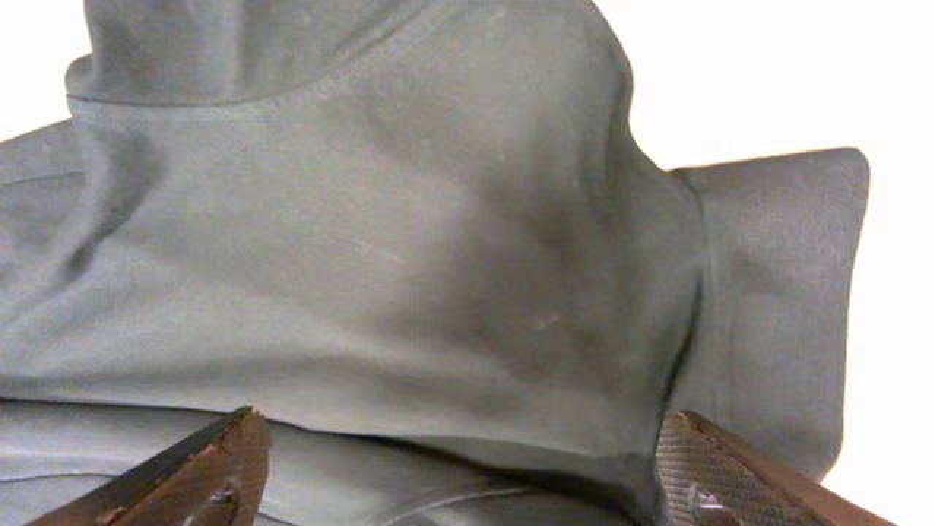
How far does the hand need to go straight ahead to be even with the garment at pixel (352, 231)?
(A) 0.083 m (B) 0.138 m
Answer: B
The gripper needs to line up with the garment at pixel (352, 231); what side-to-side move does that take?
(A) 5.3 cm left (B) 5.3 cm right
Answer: A
